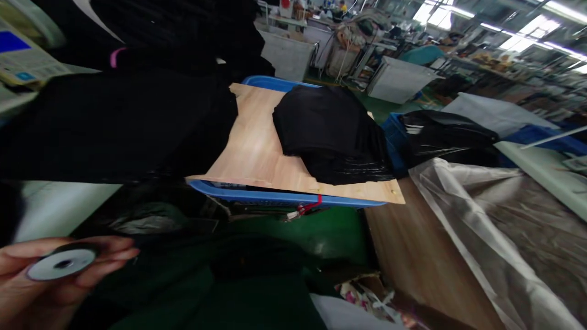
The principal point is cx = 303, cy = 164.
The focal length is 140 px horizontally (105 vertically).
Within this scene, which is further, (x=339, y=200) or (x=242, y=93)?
(x=242, y=93)

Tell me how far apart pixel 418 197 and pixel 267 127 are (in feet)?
2.434

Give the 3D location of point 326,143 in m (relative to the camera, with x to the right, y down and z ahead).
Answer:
(0.050, -0.061, 0.313)

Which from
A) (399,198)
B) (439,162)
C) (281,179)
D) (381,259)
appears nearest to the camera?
(281,179)

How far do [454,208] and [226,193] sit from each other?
70.9 cm

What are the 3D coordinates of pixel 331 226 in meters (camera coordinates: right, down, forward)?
(0.184, 0.554, 0.961)

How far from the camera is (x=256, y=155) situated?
0.336m

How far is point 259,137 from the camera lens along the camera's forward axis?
37.5 cm

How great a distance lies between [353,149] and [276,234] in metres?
0.857

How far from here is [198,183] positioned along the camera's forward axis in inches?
10.73

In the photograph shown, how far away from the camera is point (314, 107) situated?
1.288 feet

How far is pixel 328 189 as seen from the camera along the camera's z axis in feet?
1.036

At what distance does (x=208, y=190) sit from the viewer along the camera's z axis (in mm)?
270

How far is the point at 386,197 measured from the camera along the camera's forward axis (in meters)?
0.338

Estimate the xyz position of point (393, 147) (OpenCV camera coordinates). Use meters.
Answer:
(0.783, -0.200, 1.245)

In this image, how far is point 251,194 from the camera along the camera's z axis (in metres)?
0.281

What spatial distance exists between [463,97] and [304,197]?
1875 millimetres

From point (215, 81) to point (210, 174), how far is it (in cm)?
32.6

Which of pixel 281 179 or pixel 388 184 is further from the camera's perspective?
pixel 388 184

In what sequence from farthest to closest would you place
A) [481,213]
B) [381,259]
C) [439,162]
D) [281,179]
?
[381,259], [439,162], [481,213], [281,179]

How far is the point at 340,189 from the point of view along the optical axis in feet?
1.059

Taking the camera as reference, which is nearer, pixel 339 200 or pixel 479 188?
pixel 339 200

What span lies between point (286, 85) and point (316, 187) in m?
0.676
